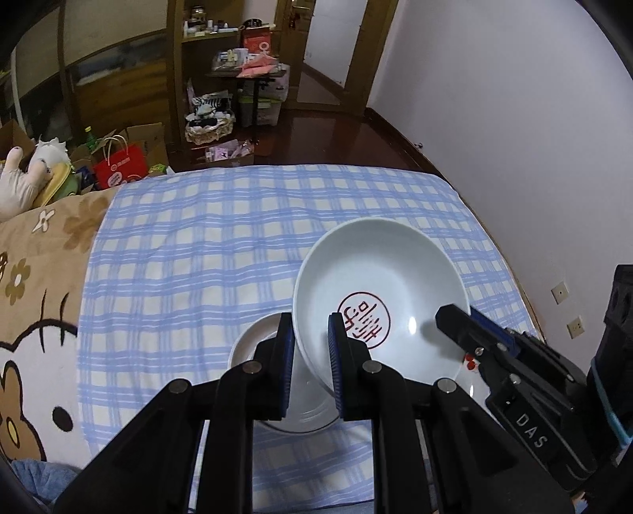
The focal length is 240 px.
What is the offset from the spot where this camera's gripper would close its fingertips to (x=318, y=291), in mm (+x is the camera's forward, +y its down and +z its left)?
(17, -14, -3)

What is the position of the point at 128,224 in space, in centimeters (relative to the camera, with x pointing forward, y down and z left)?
(35.1, -6.1, 34.0)

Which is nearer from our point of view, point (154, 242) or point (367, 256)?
point (367, 256)

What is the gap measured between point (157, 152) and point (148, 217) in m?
0.86

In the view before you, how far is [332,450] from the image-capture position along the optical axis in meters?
0.22

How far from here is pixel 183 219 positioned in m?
0.38

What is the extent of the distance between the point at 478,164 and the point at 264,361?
1.49 m

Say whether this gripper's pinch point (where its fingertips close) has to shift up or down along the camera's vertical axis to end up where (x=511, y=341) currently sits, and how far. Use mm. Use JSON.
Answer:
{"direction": "down", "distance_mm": 18}

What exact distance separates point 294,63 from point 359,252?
76.81 inches

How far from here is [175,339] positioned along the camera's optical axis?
0.27m

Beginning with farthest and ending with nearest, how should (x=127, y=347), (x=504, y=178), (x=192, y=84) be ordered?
(x=192, y=84) > (x=504, y=178) > (x=127, y=347)

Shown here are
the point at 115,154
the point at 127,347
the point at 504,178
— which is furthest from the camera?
the point at 504,178

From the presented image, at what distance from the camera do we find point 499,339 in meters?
0.10

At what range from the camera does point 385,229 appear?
0.15 metres

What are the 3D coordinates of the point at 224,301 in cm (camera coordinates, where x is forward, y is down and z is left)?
(30.9, 5.9, 12.0)

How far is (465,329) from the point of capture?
120 millimetres

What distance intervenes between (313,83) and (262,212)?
223.9cm

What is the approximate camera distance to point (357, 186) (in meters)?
0.49

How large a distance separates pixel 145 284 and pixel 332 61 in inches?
101.29

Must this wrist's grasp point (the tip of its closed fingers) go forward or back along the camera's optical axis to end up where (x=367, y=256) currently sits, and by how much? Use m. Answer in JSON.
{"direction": "forward", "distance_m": 0.030}

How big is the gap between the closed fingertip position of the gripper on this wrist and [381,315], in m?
0.06

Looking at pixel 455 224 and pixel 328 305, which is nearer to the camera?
pixel 328 305

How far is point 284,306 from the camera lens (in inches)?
12.64

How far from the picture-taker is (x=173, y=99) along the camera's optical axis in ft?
3.02

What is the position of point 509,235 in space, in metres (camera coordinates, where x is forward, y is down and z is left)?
(0.969, -0.113, -1.031)

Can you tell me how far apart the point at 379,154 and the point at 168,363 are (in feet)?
5.67

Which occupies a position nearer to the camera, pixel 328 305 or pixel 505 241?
pixel 328 305
